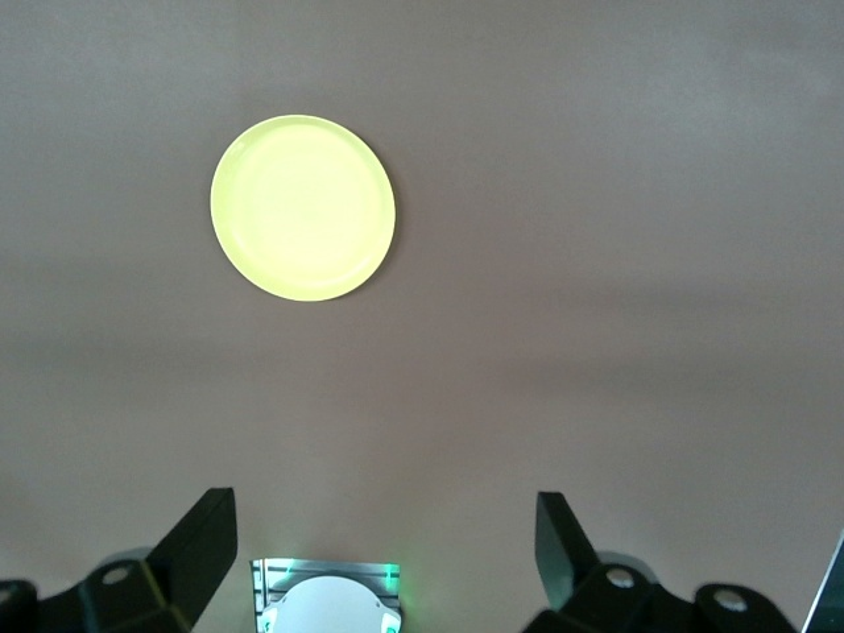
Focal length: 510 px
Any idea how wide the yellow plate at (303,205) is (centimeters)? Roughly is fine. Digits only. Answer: 18
